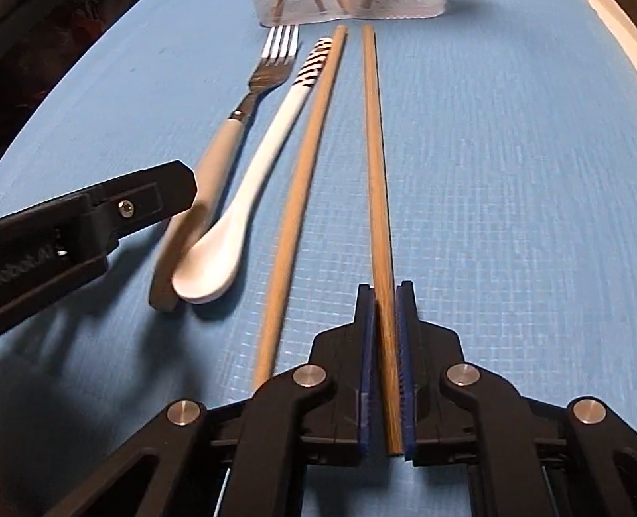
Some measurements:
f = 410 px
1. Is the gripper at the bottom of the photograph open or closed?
Closed around a chopstick
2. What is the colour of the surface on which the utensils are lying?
Blue
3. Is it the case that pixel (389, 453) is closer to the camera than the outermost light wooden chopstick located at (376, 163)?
yes
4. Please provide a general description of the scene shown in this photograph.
A fork, a pale spoon with a striped handle end and two wooden chopsticks lie on a covered surface. Black gripper jaws are positioned on either side of the right-hand chopstick, and part of another black robotic device extends in from the left. The edge of a translucent container is visible at the top.
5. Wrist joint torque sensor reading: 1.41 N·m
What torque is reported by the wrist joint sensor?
1.41 N·m
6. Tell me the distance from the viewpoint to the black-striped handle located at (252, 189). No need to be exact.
around 17 centimeters
